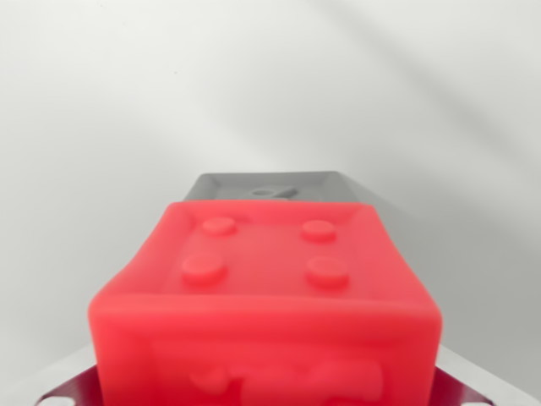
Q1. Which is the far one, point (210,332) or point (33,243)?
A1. point (33,243)

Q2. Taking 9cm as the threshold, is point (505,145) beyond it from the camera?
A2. yes

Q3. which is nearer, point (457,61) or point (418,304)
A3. point (418,304)

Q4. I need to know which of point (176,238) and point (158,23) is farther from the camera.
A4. point (158,23)

